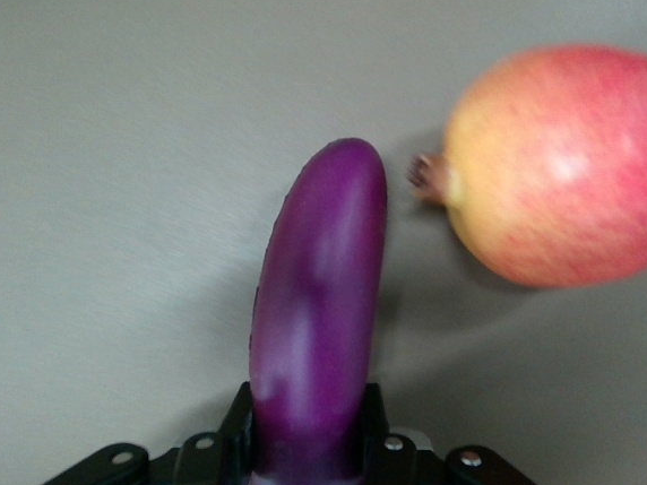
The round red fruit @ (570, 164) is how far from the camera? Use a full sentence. The round red fruit @ (570, 164) sits 11.5 centimetres from the camera.
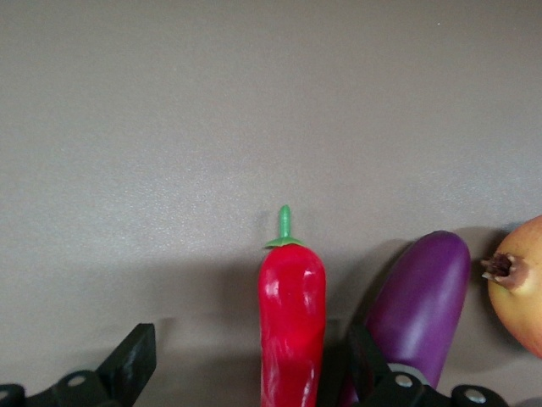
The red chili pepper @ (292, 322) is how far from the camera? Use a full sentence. The red chili pepper @ (292, 322) sits 14.3 centimetres from the camera.
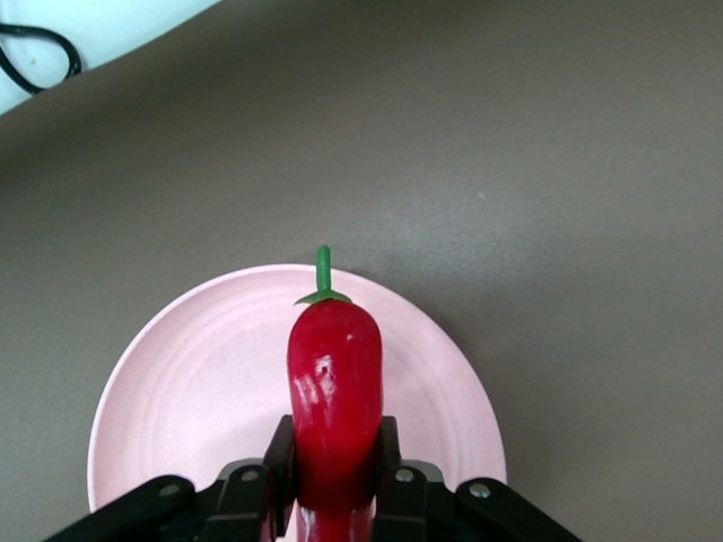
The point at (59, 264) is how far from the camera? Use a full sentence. The point at (59, 264) sits 24.1 centimetres from the camera.
